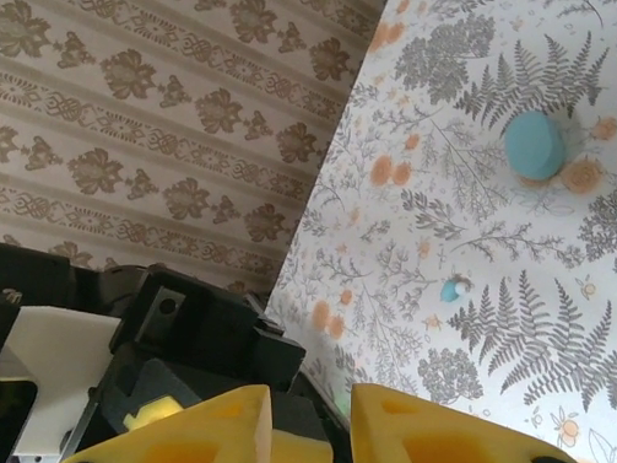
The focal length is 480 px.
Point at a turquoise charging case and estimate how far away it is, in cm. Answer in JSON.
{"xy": [535, 144], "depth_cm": 39.3}
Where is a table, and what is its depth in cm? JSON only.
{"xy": [609, 346], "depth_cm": 32.9}
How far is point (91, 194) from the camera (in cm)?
67.5
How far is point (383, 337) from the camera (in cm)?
52.0
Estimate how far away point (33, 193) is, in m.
0.64
